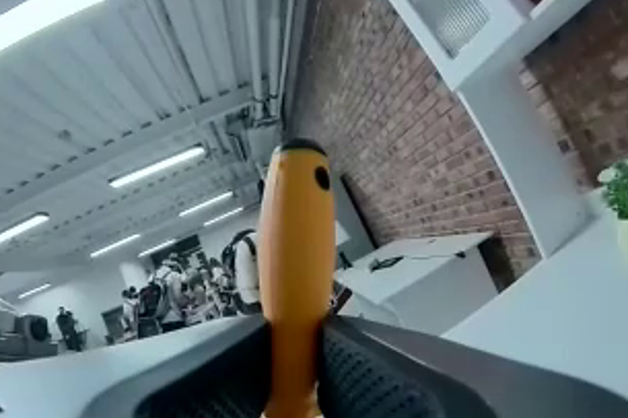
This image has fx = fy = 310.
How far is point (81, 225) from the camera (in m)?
3.89
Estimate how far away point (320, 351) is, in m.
0.10
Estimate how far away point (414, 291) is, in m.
1.16
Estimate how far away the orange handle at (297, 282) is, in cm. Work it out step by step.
Physical size ≈ 2.4 cm
Opposite edges: (260, 282), (330, 282)
Size in pixels = 330 - 260 = 70 px
Distance from the camera = focal length × physical size / size in pixels = 310 × 2.4 / 70 = 10.6 cm
